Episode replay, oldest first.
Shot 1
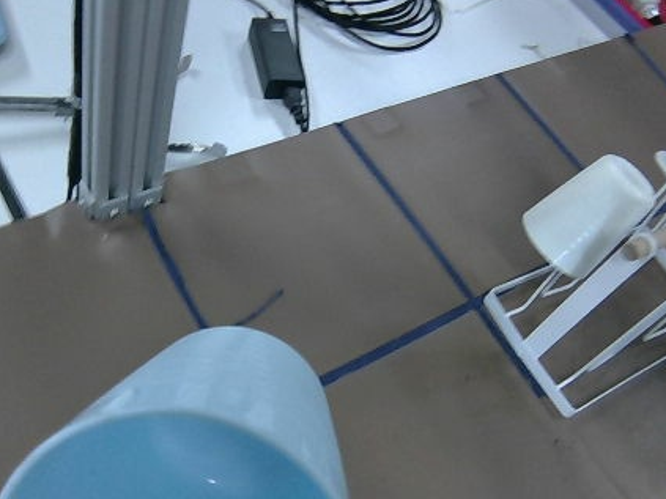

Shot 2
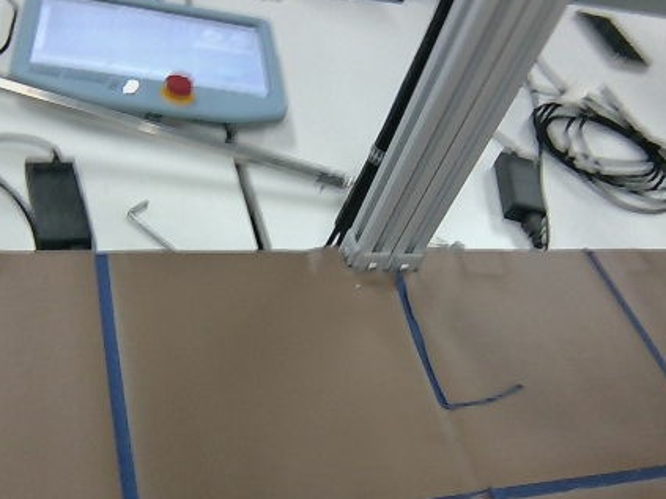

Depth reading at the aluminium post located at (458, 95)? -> 0.502 metres
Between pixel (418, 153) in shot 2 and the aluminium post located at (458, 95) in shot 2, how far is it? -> 0.052 metres
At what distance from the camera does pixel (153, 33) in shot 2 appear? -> 0.864 metres
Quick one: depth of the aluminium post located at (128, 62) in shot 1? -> 0.490 metres
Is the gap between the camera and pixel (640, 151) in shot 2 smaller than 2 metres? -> yep
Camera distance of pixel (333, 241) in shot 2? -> 0.651 metres
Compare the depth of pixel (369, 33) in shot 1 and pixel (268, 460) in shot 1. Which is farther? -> pixel (369, 33) in shot 1
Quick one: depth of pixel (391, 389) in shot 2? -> 0.561 metres
